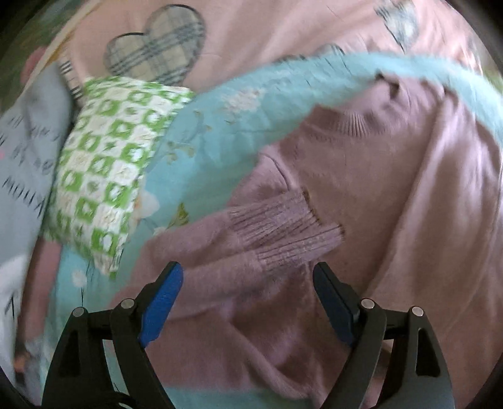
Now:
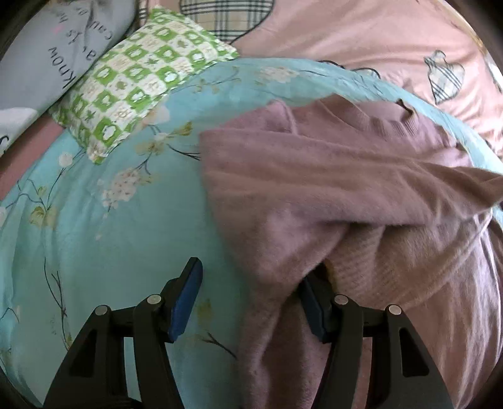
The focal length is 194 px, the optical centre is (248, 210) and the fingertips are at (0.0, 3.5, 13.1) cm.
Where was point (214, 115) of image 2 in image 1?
[201, 185]
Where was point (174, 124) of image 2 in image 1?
[166, 212]
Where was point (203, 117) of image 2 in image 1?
[192, 192]
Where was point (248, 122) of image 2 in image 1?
[239, 197]
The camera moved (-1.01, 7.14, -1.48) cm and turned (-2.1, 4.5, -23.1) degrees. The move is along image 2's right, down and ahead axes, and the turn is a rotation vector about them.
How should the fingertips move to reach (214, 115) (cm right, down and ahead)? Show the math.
Same point in image 1: (201, 185)
Lens distortion: too large to triangulate
Depth by eye ≈ 24.6 cm
Right of the camera ≈ -4.7 cm
Down from the camera ≈ -13.1 cm
Offset = (right, down, depth) − fingertips = (-4.7, -13.1, 24.6) − (0.0, 3.5, 13.1) = (-4.7, -16.6, 11.5) cm
Between the fingers? no
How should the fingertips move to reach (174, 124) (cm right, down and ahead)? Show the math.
Same point in image 1: (166, 212)
Lens distortion: too large to triangulate
Depth by eye ≈ 24.5 cm
Right of the camera ≈ -10.6 cm
Down from the camera ≈ -12.2 cm
Offset = (right, down, depth) − fingertips = (-10.6, -12.2, 24.5) − (0.0, 3.5, 13.1) = (-10.6, -15.7, 11.4) cm
Between the fingers? no
